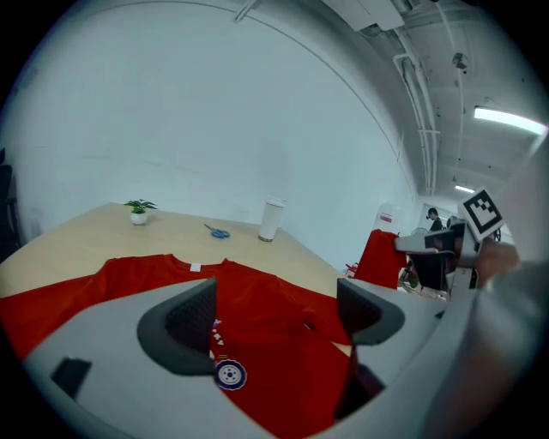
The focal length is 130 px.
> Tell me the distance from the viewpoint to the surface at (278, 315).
Around 19.9 centimetres
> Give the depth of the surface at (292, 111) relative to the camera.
Around 66.1 centimetres
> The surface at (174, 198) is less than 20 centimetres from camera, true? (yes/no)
No
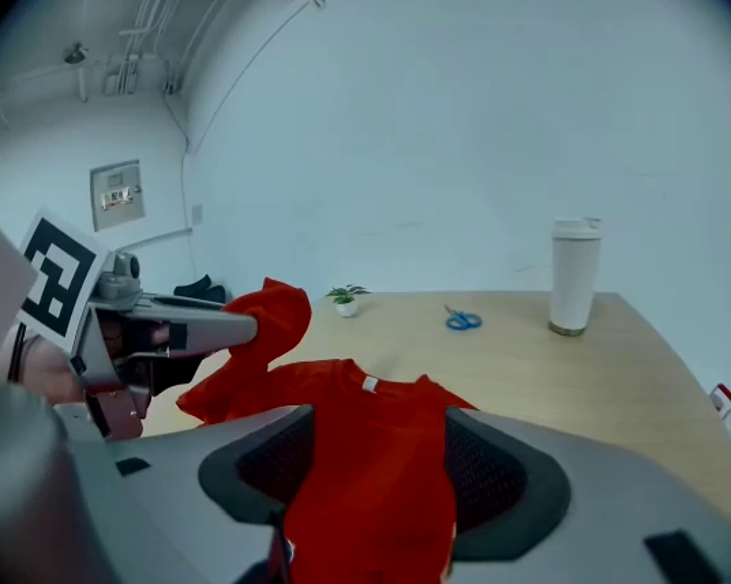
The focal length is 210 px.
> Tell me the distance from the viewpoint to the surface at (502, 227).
Around 46.7 centimetres
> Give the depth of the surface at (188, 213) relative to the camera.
Around 150.3 centimetres
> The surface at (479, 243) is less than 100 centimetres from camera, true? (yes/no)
Yes
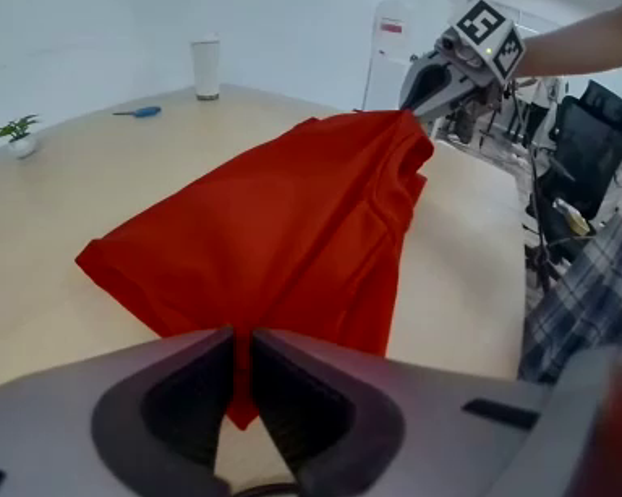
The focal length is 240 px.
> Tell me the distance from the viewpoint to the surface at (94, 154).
Around 30.2 centimetres
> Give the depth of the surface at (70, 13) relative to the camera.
Around 24.8 centimetres
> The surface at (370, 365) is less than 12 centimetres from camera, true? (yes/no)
Yes
